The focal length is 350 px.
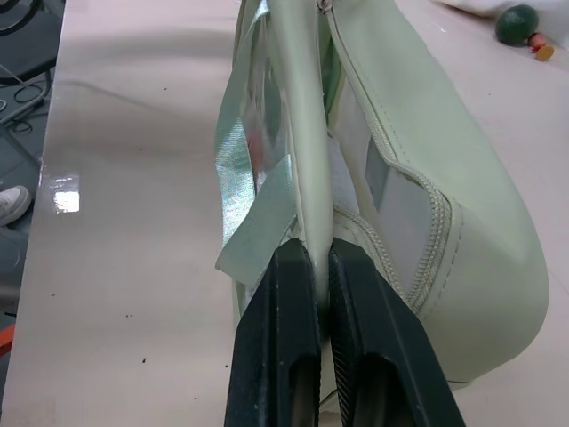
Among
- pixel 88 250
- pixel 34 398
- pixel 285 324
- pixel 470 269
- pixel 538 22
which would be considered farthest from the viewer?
pixel 538 22

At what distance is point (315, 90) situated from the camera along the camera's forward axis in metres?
0.104

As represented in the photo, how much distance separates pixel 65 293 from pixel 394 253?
204 millimetres

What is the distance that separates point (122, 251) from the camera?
0.781ft

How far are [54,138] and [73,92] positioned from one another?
2.68 inches

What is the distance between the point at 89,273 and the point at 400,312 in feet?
0.712

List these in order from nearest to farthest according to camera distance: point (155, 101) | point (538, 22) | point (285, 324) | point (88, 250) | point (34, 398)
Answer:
point (285, 324) → point (34, 398) → point (88, 250) → point (155, 101) → point (538, 22)

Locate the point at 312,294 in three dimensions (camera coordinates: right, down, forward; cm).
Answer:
(0.6, 1.6, 7.0)

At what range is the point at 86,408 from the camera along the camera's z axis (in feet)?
0.591

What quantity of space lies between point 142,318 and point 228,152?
4.45 inches

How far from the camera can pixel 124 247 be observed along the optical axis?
0.240 m

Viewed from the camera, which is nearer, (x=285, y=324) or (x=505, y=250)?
(x=285, y=324)

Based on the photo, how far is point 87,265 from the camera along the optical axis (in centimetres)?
22.9

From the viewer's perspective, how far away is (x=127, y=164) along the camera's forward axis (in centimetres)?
28.9

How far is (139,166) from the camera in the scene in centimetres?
28.8

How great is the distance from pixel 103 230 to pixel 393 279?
0.217m

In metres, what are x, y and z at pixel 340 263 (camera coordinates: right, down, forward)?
(0.013, 0.011, 0.077)

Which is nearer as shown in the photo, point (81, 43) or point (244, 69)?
point (244, 69)

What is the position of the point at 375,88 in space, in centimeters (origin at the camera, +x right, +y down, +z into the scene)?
(3.7, -4.9, 13.6)

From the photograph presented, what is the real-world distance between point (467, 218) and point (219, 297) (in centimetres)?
16.8

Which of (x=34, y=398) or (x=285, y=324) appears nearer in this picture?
(x=285, y=324)

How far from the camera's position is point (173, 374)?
0.637 feet

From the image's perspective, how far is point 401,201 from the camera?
108 mm
